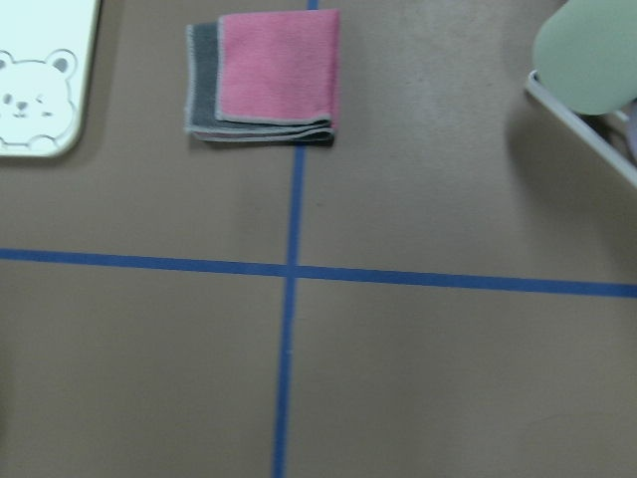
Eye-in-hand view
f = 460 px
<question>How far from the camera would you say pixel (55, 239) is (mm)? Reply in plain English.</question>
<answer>Looks like 420mm.</answer>
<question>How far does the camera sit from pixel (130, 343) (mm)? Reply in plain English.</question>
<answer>392mm from the camera.</answer>
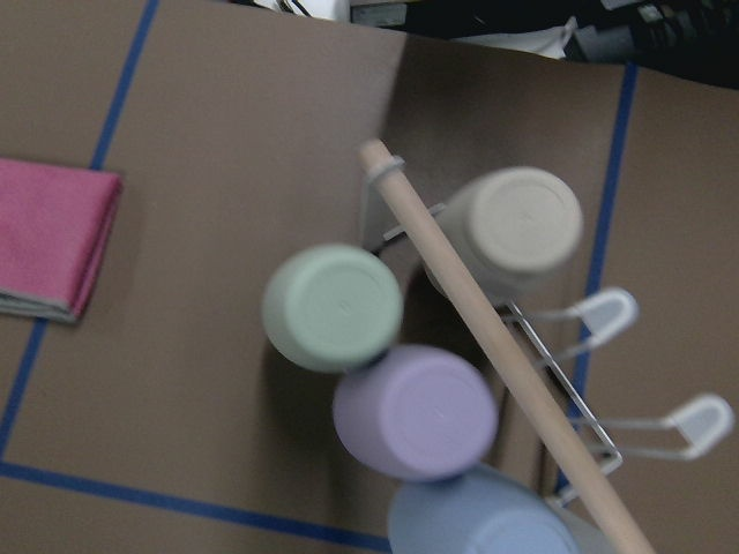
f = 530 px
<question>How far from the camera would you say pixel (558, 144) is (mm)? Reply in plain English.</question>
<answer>Looks like 417mm.</answer>
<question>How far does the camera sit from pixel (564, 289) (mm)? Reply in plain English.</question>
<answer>398mm from the camera.</answer>
